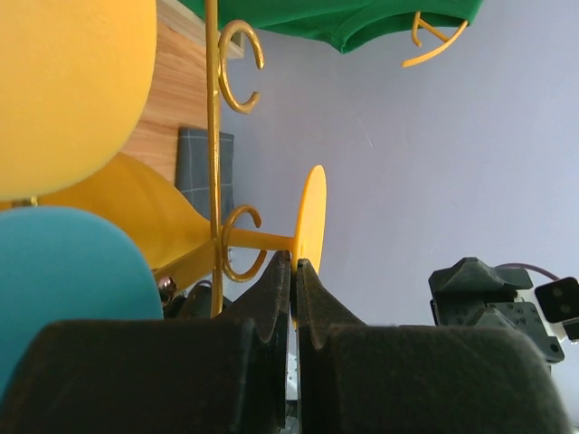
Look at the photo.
Point x=107, y=359 lies at roughly 1.3 inches from the camera.
Point x=553, y=261 lies at roughly 26.7 inches from the camera.
Point x=530, y=262 lies at roughly 27.2 inches from the camera.
Point x=458, y=149 lies at roughly 27.4 inches from the camera.
Point x=476, y=59 lies at roughly 25.9 inches from the camera.
Point x=465, y=36 lies at roughly 25.9 inches from the camera.
Along the camera's viewing axis, point x=189, y=161 is 25.6 inches out.
